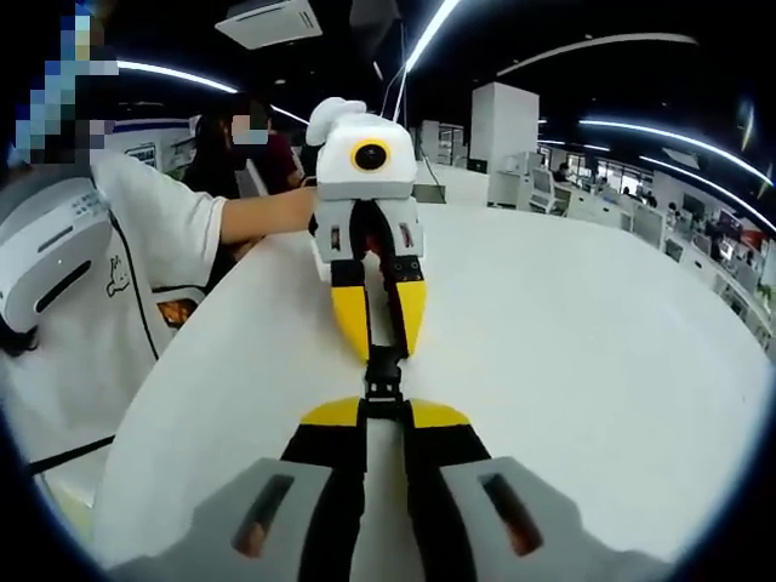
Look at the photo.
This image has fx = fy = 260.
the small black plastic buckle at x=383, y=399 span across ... 1.9 centimeters
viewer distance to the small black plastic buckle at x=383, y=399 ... 12.7 centimeters
